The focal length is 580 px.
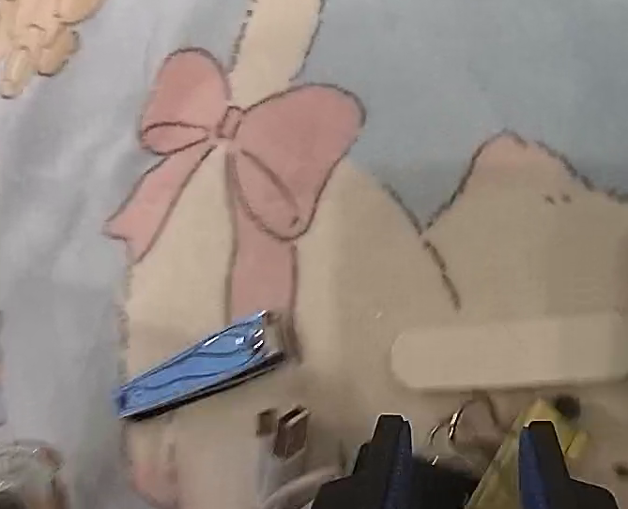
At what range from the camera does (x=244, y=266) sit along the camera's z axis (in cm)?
18.1

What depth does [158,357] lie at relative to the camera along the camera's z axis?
19.3 centimetres

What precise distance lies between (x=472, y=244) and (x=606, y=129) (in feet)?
0.16

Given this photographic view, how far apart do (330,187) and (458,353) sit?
0.204 feet

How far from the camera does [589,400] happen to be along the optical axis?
131 mm

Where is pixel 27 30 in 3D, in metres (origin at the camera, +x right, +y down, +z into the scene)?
(-0.153, -0.113, 0.256)

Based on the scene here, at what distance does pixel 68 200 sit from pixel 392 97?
0.449ft

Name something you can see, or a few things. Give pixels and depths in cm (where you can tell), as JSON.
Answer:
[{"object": "yellow binder clip", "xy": [505, 468]}, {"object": "nail clipper", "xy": [203, 371], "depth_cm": 17.4}]

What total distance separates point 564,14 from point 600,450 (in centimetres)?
12.3

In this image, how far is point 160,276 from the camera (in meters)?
0.20

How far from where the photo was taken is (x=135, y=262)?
20.1 cm

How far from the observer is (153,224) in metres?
0.20

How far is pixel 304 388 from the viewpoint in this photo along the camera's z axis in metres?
0.17

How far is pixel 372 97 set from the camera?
0.17 m

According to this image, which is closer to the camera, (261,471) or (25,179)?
(261,471)

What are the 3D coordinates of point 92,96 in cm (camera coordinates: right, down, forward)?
(-9.5, -6.5, 22.3)

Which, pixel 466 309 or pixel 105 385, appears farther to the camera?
pixel 105 385

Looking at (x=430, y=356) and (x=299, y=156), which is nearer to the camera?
(x=430, y=356)
